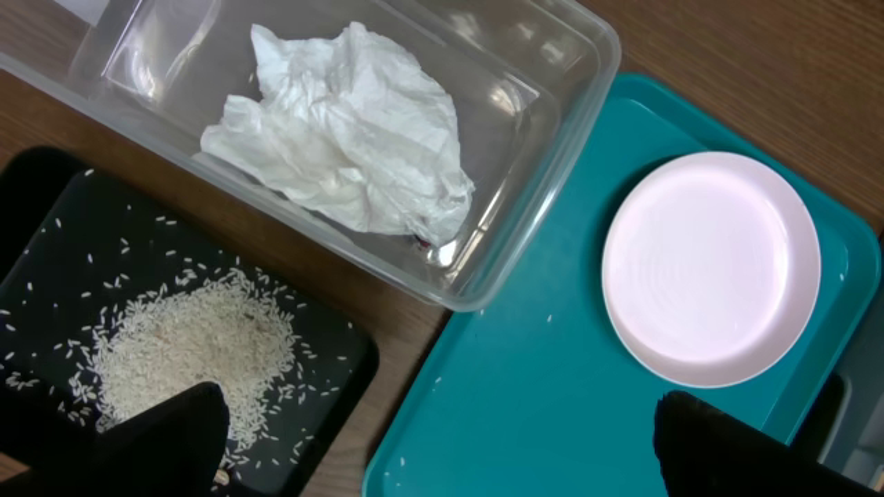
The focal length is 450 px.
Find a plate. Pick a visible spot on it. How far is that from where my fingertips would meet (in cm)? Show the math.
Where the fingertips would meet: pixel (438, 408), depth ≈ 9.5 cm
Plate: pixel (710, 260), depth ≈ 37.3 cm
Ahead = object depth - fingertip depth = 37.3 - 9.5 = 27.8 cm
Right of the fingertips ≈ 22.5 cm
Down from the fingertips ≈ -2.5 cm
Total distance = √(ahead² + right² + down²) = √(27.8² + 22.5² + (-2.5)²) = 35.9 cm
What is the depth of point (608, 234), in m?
0.35
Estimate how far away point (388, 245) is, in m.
0.34
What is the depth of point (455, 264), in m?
0.35
